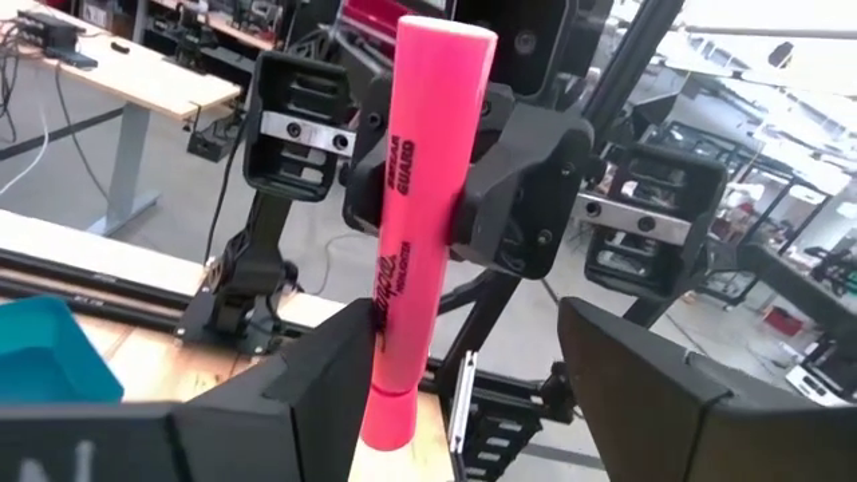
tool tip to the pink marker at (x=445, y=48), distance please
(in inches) 2.5 in.
